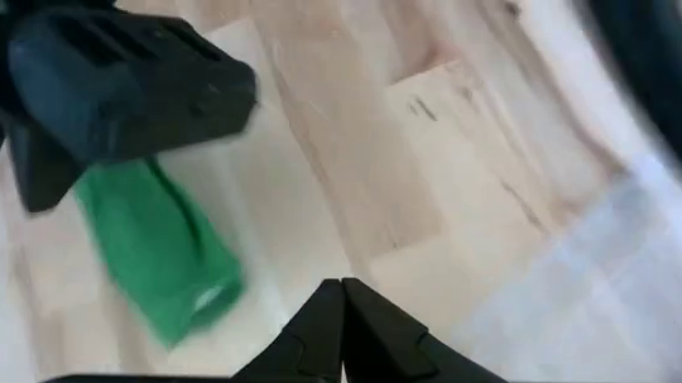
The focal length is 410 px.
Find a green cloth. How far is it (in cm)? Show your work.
Location: (172, 266)
Opposite edges: (111, 275), (198, 211)
Size in pixels = √((198 - 111)² + (275 - 211)²) = 108 px
True size ≈ 5.0 cm
Distance from the camera = focal length × true size / size in pixels = 410 × 5.0 / 108 = 19.0 cm
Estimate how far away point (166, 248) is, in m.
0.177
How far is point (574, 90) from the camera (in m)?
0.208
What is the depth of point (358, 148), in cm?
21.8
